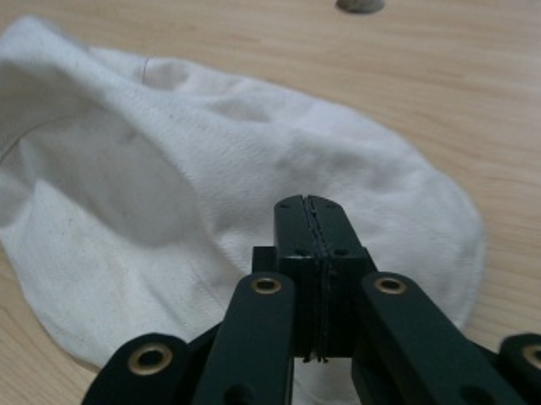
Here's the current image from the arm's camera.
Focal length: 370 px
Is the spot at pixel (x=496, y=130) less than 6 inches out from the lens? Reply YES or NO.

NO

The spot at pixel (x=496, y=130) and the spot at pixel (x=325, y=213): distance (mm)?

193 millimeters

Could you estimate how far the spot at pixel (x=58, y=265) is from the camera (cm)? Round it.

18 centimeters

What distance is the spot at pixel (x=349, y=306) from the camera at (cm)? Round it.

8 centimeters

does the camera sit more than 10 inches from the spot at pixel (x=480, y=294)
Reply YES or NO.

NO

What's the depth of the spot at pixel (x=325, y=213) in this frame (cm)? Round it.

11 centimeters

